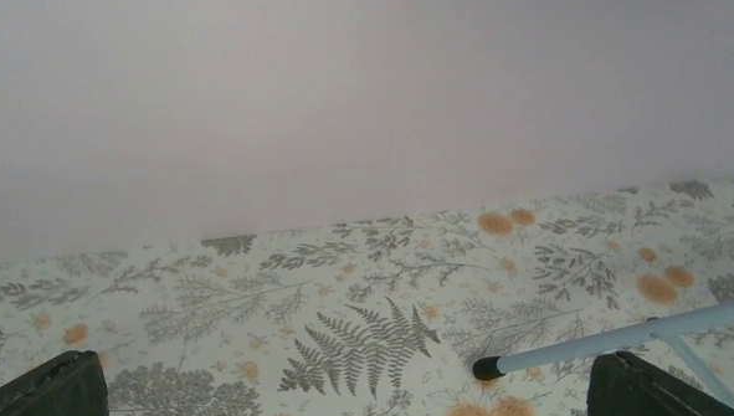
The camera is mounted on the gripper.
What's the distance from my viewpoint to the surface at x=237, y=0? Use cm. A rough figure will do. Write numbers in words.
Answer:
forty-three centimetres
Is it the case that the surface at x=487, y=111 lies farther from the camera than the surface at x=179, y=378?
Answer:
yep
Depth to the surface at x=631, y=283, please. Use cm. A rough figure will do. Write numbers in words.
Answer:
fifty-nine centimetres
